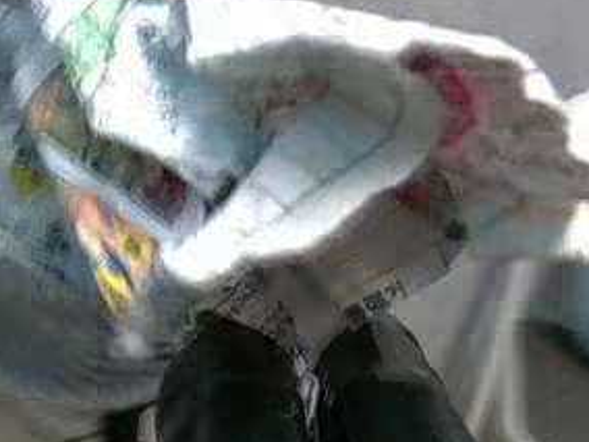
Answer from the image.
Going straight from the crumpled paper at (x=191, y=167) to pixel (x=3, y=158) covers 1.4 in.
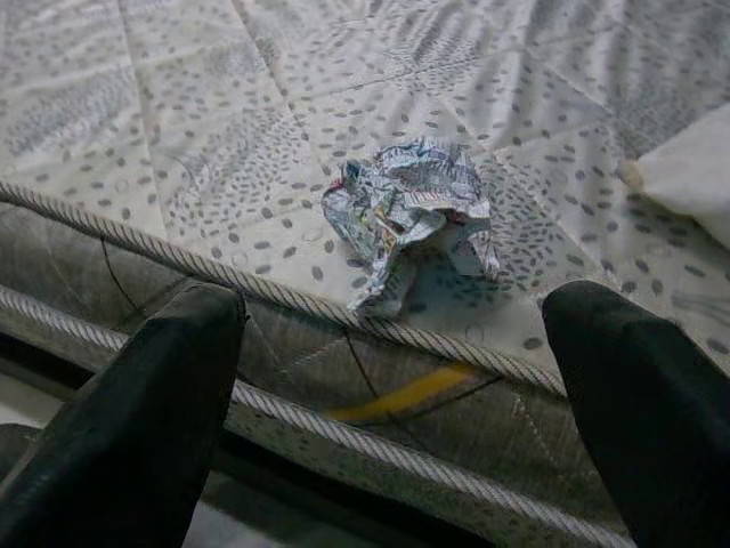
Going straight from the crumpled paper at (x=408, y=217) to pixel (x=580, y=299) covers 4.2 in.
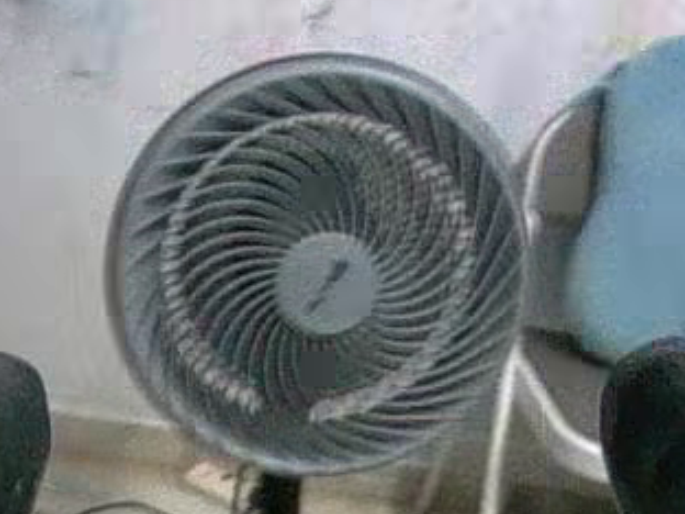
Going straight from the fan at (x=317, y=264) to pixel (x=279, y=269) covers 0.9 in.
